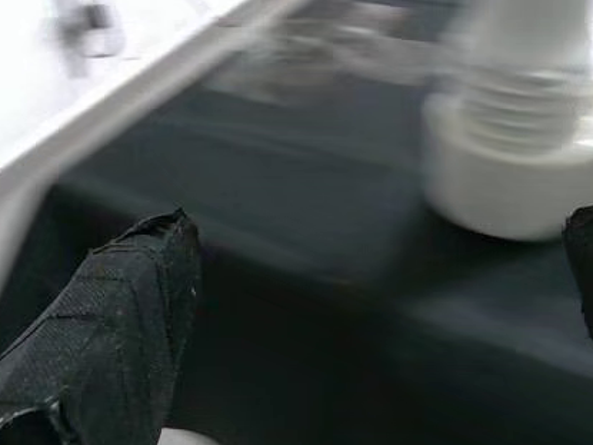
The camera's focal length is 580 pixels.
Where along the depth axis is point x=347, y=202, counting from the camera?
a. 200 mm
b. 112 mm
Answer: a. 200 mm
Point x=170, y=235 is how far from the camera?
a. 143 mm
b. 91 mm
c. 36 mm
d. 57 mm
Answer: b. 91 mm
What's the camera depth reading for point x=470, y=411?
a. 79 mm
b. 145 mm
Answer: b. 145 mm
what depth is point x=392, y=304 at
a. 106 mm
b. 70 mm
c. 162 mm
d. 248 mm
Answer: c. 162 mm
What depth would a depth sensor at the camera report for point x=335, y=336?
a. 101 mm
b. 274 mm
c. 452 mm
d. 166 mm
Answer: d. 166 mm
